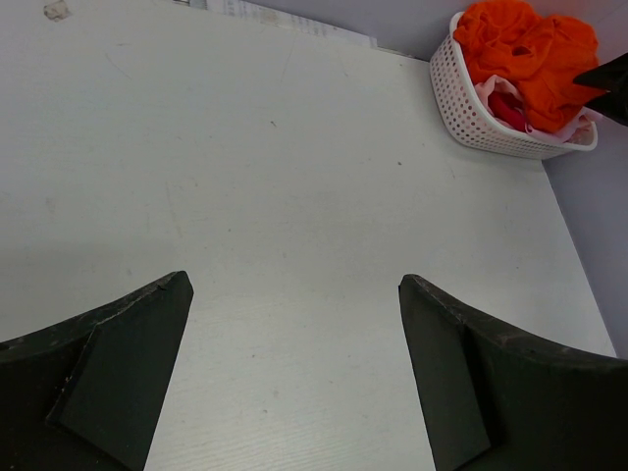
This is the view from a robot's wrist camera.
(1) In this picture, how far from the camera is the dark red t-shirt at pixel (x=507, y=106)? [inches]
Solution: 24.2 inches
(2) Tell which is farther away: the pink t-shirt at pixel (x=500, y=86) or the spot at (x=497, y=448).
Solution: the pink t-shirt at pixel (x=500, y=86)
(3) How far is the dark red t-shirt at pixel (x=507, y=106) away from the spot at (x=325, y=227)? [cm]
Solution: 38.0 centimetres
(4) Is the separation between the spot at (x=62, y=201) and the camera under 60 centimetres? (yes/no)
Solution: yes
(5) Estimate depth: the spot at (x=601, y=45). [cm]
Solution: 73.3 centimetres
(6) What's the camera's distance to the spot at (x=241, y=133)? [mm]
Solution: 479 millimetres
